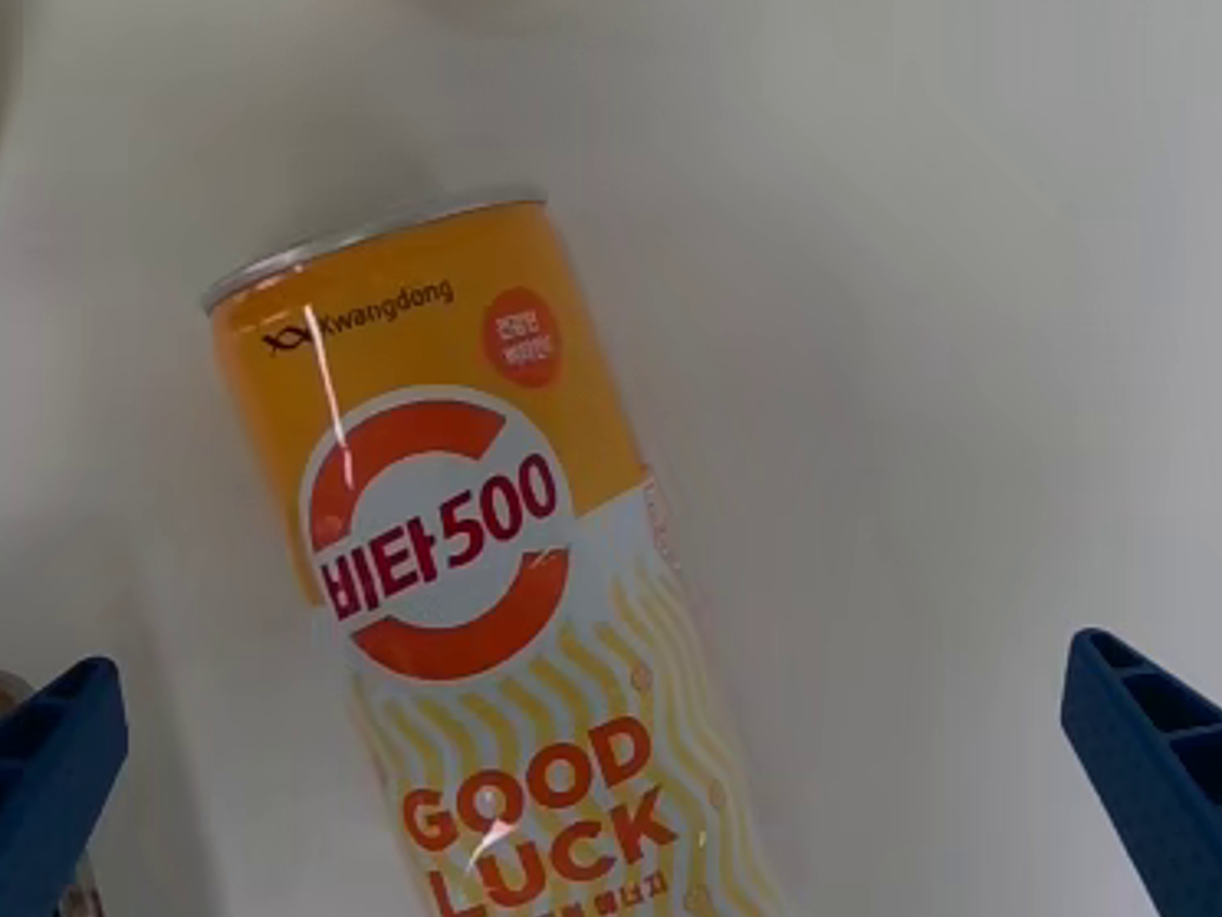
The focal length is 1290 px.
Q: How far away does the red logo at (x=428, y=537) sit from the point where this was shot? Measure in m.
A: 0.161 m, roughly.
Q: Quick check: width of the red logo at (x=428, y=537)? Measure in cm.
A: It's about 3.3 cm across.
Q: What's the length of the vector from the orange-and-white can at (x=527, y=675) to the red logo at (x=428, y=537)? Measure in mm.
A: Around 21 mm.
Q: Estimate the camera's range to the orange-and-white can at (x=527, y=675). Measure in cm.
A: 16.2 cm, roughly.
